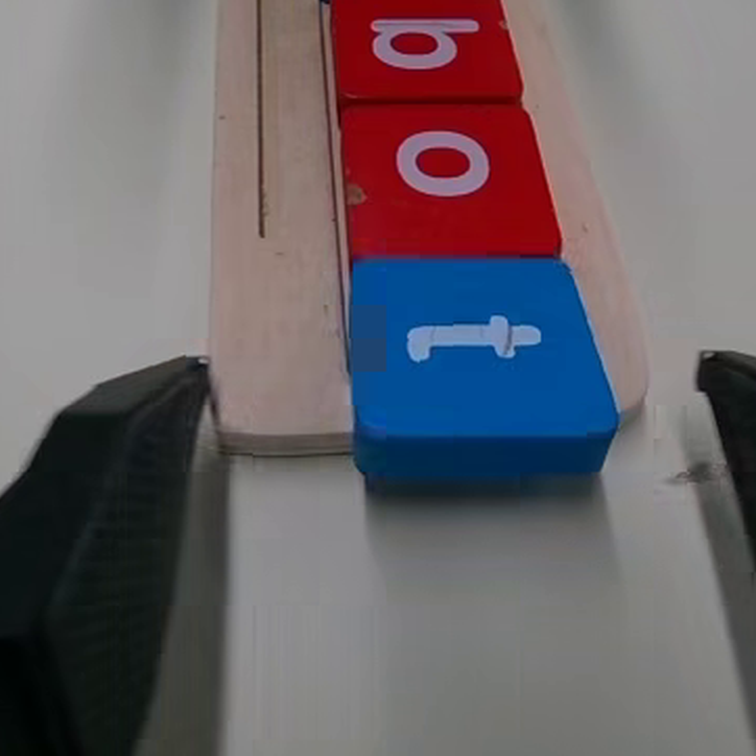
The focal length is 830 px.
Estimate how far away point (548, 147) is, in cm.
14.0
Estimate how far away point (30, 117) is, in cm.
14.8
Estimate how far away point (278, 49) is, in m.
0.146
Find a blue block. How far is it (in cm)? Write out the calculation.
Location: (466, 399)
Opposite edges: (351, 371), (604, 371)
Size in the image = 604 - 351 = 253 px
Actual size: about 3.1 cm
Distance from the camera = focal length * actual size / size in the image = 830 * 3.1 / 253 = 10.2 cm
